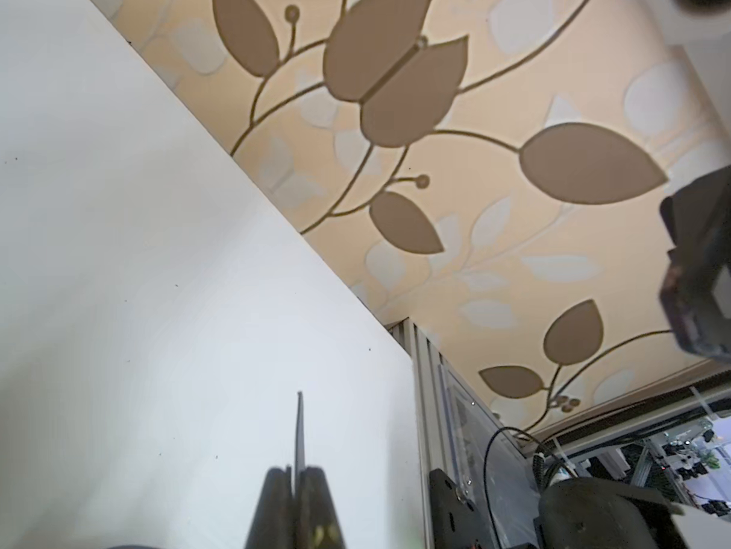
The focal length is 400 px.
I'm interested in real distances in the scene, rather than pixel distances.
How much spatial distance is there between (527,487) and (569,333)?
20.7cm

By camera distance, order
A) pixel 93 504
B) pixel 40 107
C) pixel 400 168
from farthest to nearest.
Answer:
pixel 400 168 → pixel 40 107 → pixel 93 504

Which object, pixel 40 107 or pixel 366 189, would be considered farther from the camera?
pixel 366 189

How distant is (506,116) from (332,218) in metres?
0.226

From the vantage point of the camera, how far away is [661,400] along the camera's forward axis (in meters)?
0.617

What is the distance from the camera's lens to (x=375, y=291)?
584mm

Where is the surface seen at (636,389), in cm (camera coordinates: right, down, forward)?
(36.3, 14.6, 63.4)

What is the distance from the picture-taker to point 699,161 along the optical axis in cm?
48.7

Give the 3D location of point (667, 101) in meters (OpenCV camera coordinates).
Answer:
(0.298, -0.165, 0.461)

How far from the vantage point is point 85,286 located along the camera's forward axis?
0.198 m

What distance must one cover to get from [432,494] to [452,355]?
0.263m

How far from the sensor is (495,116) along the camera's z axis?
1.551ft

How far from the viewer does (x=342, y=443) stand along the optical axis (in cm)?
31.9

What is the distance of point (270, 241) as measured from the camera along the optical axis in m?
0.383

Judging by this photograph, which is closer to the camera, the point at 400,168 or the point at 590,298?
the point at 400,168

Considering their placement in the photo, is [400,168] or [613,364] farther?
[613,364]

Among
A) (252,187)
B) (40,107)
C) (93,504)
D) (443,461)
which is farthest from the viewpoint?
(443,461)

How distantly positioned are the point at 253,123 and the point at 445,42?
230 millimetres

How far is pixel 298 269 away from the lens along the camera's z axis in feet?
1.316

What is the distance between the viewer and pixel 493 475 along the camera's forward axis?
0.529 metres

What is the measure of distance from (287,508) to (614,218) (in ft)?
1.777

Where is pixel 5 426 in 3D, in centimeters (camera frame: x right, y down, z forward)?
(-14.4, 5.7, 14.1)

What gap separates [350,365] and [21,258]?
277 millimetres
